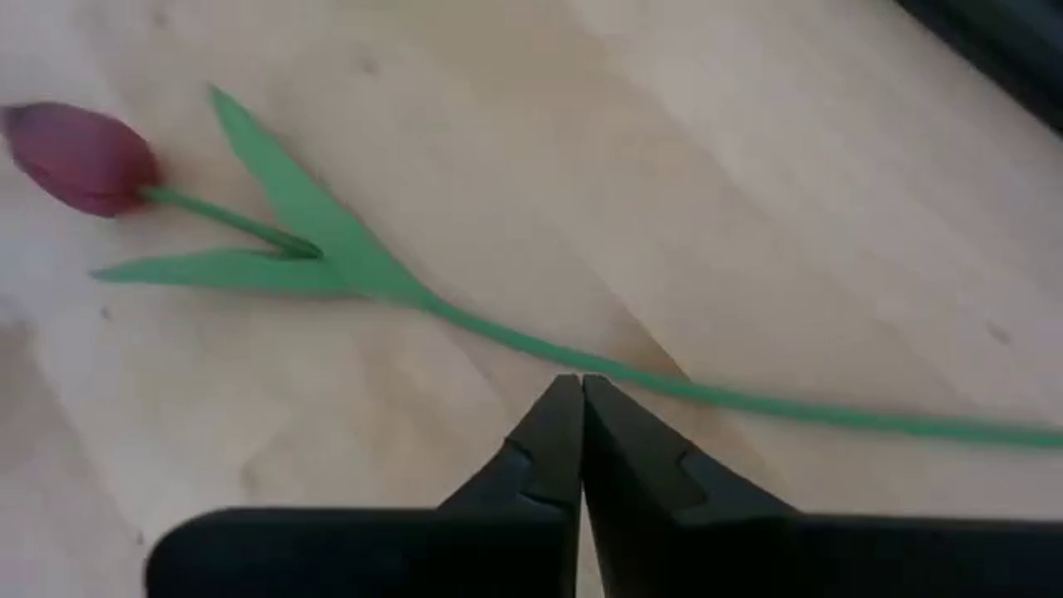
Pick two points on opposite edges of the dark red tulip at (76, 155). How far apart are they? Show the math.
Physical span ≈ 3.3 cm
Edges: (56, 197), (98, 113)
Apparent span = √((98 - 56)² + (197 - 113)²) = 94 px
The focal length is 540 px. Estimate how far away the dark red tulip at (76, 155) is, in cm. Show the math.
Depth = focal length · physical span / apparent span = 540 · 3.3 / 94 = 19.0 cm
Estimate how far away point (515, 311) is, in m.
0.166
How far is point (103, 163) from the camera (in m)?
0.179
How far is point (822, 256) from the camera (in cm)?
14.6
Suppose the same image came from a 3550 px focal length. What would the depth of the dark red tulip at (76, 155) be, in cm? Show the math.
Depth = focal length · physical span / apparent span = 3550 · 3.3 / 94 = 124.6 cm
